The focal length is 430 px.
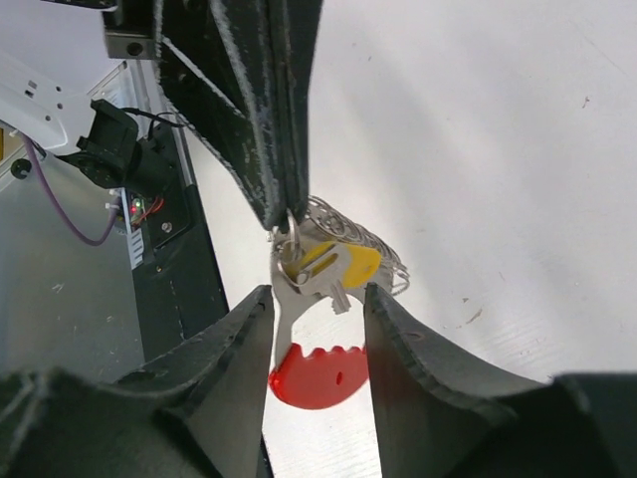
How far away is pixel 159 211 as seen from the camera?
59.5cm

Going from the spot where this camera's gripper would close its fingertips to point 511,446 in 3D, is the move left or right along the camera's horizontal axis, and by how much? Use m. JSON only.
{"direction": "right", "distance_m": 0.018}

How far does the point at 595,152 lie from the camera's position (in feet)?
1.199

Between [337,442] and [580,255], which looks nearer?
[580,255]

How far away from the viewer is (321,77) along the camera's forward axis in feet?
1.766

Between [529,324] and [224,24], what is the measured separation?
32.7cm

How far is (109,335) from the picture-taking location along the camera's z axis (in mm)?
571

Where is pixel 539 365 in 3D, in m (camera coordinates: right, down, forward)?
(0.176, 0.101, 0.337)

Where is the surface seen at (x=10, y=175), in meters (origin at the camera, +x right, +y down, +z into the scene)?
(-0.602, -0.124, 0.839)

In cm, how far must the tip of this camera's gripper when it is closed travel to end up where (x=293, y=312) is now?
1.9

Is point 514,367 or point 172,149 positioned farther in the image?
point 172,149

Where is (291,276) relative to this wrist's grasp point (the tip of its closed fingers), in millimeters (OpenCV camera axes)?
(-10, -5, 10)

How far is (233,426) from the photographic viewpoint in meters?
0.079

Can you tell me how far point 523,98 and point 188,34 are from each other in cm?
35.5

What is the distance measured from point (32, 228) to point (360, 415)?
66.6cm

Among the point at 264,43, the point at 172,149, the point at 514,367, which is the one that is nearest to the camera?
the point at 264,43

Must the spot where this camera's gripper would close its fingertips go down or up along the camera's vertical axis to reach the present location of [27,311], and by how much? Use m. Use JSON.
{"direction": "down", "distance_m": 0.095}

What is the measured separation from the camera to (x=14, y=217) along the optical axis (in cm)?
78.2

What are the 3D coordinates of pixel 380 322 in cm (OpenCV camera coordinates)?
(1.6, 2.1, 10.7)

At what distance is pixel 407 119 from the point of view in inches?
18.16

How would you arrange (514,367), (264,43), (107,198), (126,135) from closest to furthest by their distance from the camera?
(264,43) < (514,367) < (126,135) < (107,198)

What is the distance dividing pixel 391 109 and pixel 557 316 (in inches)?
10.63

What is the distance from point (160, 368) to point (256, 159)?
3.53 inches

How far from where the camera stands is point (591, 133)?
1.220 ft

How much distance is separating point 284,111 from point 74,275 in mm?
628

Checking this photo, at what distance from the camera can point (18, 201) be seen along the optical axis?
79.3cm

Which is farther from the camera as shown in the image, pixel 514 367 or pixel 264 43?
pixel 514 367
